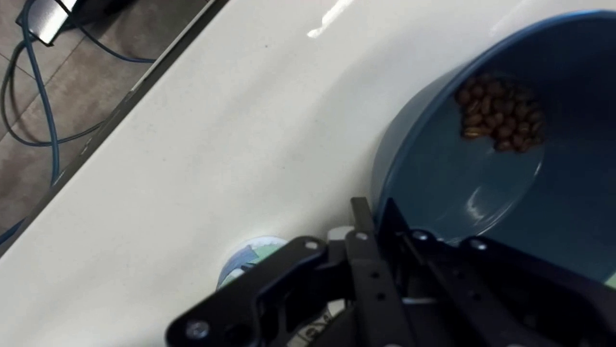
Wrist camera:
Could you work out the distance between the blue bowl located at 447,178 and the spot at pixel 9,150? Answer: 1.223 metres
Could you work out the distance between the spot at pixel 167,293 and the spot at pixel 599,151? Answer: 0.279 metres
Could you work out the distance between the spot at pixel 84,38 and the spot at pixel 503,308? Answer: 1.128 metres
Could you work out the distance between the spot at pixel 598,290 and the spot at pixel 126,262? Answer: 0.236 metres
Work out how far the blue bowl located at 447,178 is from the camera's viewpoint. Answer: 0.232 metres
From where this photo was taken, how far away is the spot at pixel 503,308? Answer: 0.084 metres
